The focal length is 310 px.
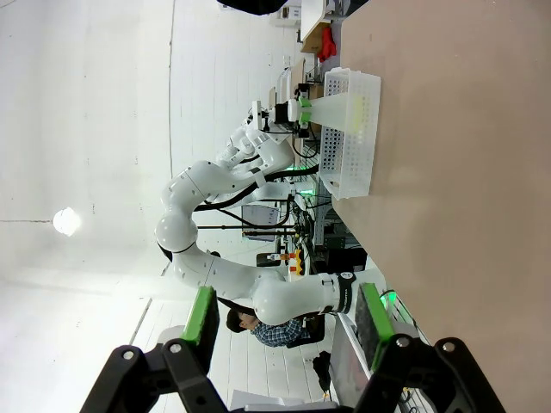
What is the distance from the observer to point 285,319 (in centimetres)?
81.0

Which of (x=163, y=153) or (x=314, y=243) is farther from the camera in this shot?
(x=163, y=153)

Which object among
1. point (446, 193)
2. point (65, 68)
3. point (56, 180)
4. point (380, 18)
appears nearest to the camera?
point (446, 193)

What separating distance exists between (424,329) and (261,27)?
437.8 cm

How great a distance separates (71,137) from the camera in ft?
12.62

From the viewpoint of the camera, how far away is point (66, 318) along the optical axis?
308.1 cm

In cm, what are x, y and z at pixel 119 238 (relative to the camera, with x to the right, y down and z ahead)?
(-248.0, 43.4, 442.5)

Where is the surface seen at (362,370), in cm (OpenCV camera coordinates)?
(26.9, 50.9, 87.8)

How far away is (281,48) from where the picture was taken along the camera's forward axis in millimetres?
3945

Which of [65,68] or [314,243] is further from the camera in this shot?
[65,68]

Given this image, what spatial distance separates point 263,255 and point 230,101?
86.35 inches

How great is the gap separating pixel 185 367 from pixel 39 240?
5706 mm

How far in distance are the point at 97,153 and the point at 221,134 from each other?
74.61 inches

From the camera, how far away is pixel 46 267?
12.759 feet

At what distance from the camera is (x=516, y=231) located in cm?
25.8

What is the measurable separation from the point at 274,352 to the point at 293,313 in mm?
2529

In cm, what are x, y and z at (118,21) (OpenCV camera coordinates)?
(-230.1, -274.5, 347.1)

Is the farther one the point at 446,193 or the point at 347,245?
the point at 347,245

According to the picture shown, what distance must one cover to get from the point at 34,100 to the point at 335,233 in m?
4.76

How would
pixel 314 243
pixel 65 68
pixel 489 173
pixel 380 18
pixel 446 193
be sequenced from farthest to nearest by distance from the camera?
pixel 65 68
pixel 314 243
pixel 380 18
pixel 446 193
pixel 489 173

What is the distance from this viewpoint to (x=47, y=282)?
3.59 metres

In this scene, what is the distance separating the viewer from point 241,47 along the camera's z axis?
387.8 centimetres

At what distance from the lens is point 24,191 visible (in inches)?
151.24
